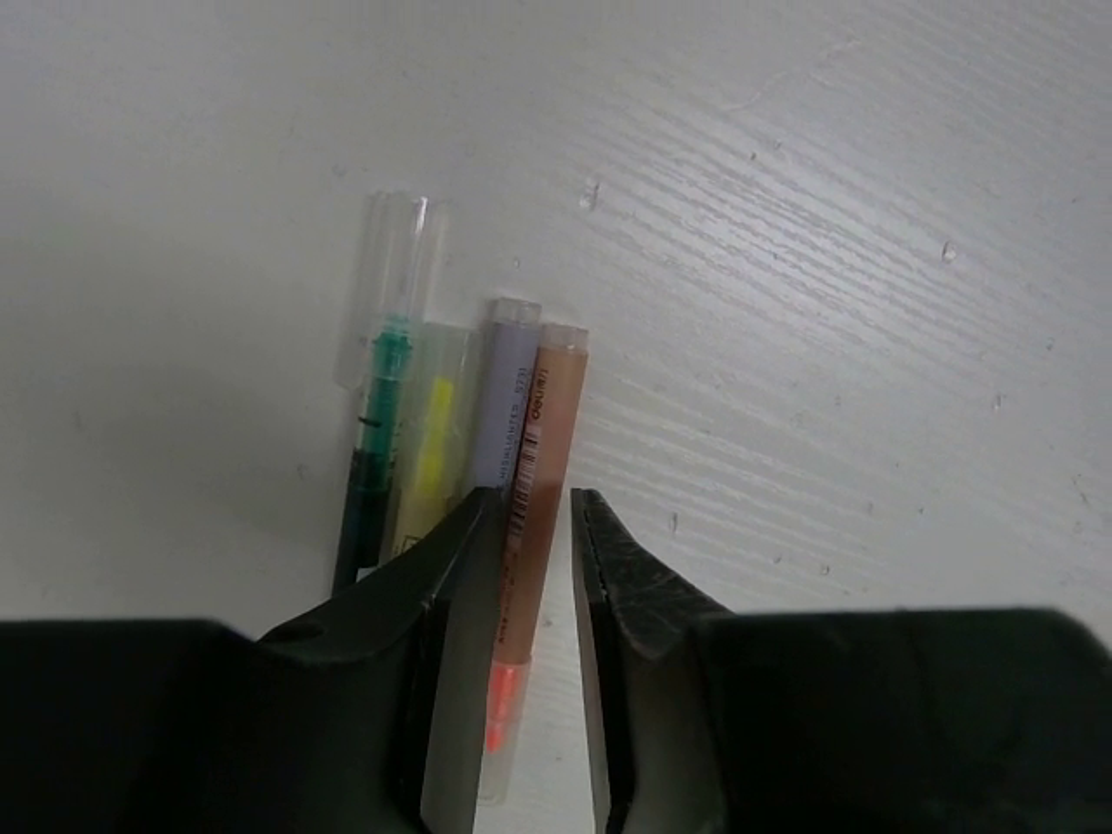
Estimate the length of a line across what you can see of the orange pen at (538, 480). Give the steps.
Actual size ≈ 10.9 cm
Edges: (489, 751), (567, 327)
Size in pixels = √((567 - 489)² + (751 - 327)²) = 431 px
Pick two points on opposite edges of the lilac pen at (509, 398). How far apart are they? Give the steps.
Actual size ≈ 1.1 cm
Edges: (479, 394), (527, 401)
Size in pixels = √((527 - 479)² + (401 - 394)²) = 49 px
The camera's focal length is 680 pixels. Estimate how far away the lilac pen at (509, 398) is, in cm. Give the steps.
Distance from the camera = focal length · actual size / size in pixels = 680 · 1.1 / 49 = 15.3 cm
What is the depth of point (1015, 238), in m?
0.17
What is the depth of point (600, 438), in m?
0.16
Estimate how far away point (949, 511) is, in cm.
17.8
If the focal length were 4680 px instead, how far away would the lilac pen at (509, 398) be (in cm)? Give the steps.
Distance from the camera = focal length · actual size / size in pixels = 4680 · 1.1 / 49 = 105.1 cm
